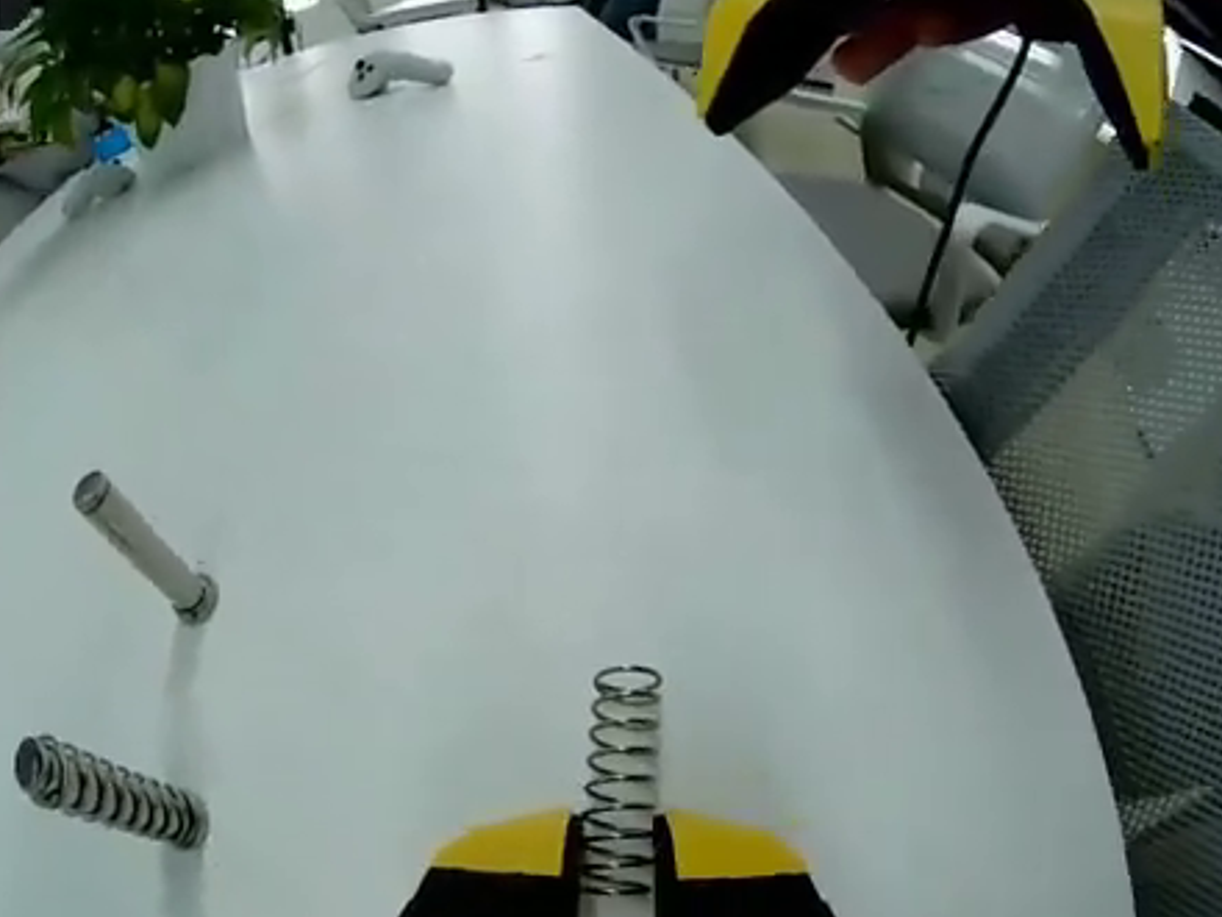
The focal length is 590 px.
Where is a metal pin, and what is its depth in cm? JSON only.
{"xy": [193, 596], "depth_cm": 14.0}
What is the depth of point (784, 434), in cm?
18.8
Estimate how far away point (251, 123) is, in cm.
49.0
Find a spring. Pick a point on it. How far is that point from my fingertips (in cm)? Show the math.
Where the fingertips would meet: at (643, 819), depth ≈ 11.6 cm
Spring: at (620, 812), depth ≈ 12.2 cm
Ahead = object depth − fingertip depth = 12.2 − 11.6 = 0.6 cm
Right of the fingertips ≈ -0.5 cm
Down from the fingertips ≈ 0.2 cm
Distance = √(ahead² + right² + down²) = √(0.6² + (-0.5)² + 0.2²) = 0.8 cm
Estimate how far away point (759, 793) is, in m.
0.13
